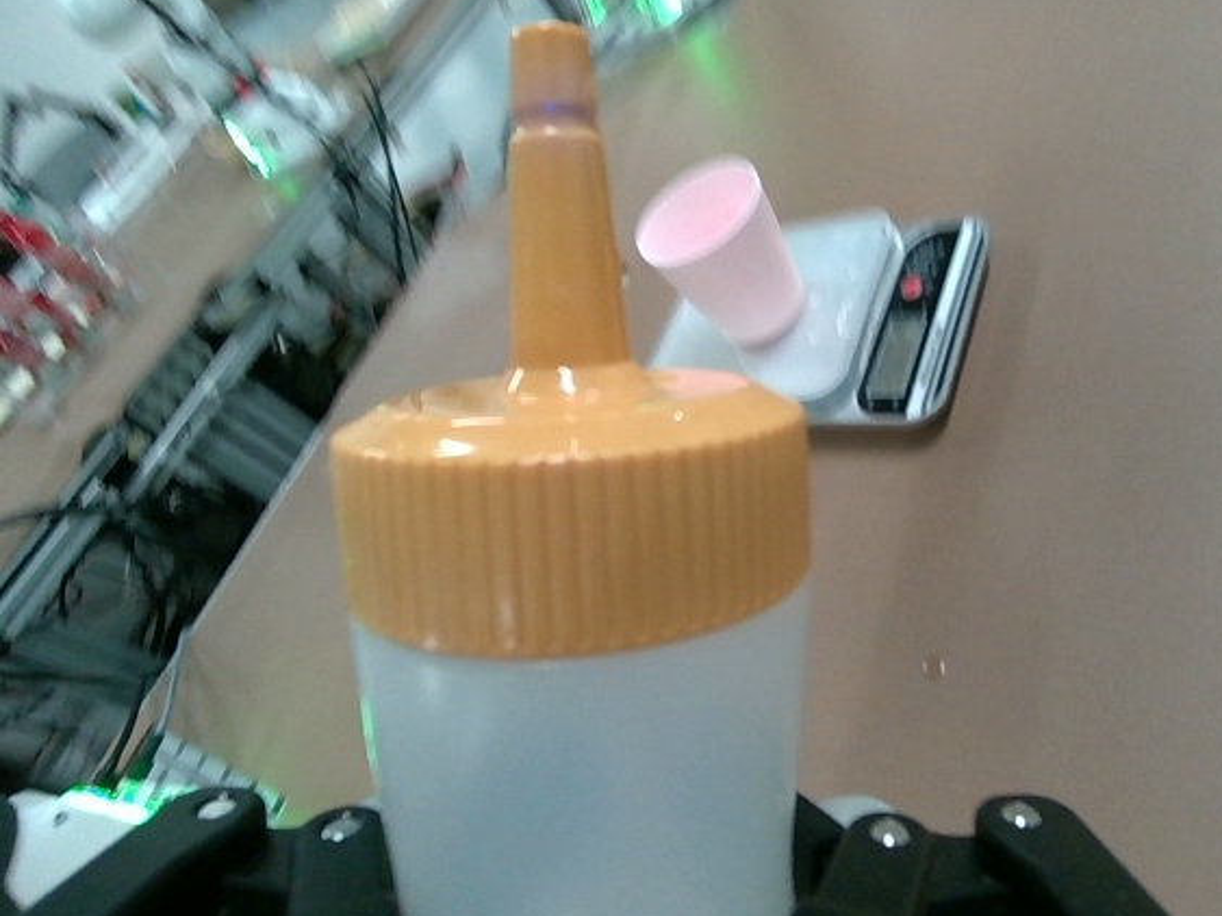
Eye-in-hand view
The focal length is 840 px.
**Would the robot find the pink cup @ (710, 235) too wide for its fingers, which open to 15 cm? Answer yes or no.**
No

**In which direction, left or right, would the kitchen scale @ (871, 354) need to slide to be horizontally centred in this wrist-camera image?**
Left

**As the camera sees it, how much left or right, up or down, and forward or back does the pink cup @ (710, 235) need to travel to get to the kitchen scale @ (871, 354)?**
Right by 9.1 cm / down by 6.4 cm / forward by 1.7 cm

